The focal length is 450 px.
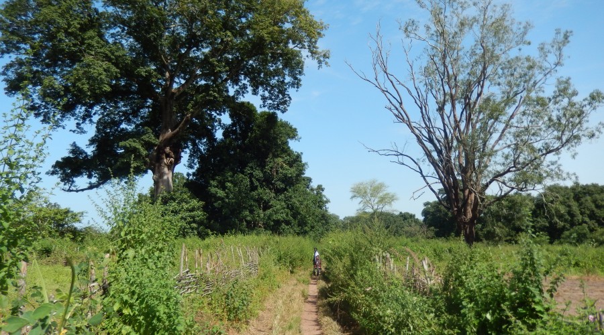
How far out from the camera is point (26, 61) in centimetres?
497

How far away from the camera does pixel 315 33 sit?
2477 cm

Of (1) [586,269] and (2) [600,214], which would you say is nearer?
(1) [586,269]

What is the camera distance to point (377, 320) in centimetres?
930

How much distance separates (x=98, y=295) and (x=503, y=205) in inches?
1040

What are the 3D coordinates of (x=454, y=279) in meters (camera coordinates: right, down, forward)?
(2.43, 1.80, 7.12)

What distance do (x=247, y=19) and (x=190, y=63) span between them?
4030 mm

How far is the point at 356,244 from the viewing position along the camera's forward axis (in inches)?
542

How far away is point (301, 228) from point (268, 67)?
12.0m

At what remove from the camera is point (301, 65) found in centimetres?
2633

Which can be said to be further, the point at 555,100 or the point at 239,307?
the point at 555,100

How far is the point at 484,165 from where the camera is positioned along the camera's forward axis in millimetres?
26094

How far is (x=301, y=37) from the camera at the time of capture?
2480 cm

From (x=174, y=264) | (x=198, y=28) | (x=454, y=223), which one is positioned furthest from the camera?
(x=454, y=223)

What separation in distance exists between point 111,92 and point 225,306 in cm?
1618

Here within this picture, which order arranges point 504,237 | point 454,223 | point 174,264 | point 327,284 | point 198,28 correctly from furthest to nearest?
point 454,223 > point 504,237 > point 198,28 > point 327,284 > point 174,264

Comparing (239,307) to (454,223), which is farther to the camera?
(454,223)

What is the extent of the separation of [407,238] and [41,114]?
2500 cm

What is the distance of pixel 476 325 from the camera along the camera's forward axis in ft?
17.3

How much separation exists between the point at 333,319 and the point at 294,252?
12.7 metres

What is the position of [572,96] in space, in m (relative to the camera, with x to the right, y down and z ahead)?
(14.81, -3.91, 24.36)

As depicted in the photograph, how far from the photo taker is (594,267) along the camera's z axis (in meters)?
21.3

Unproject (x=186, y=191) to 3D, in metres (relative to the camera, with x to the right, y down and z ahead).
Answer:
(-7.03, 1.45, 27.19)
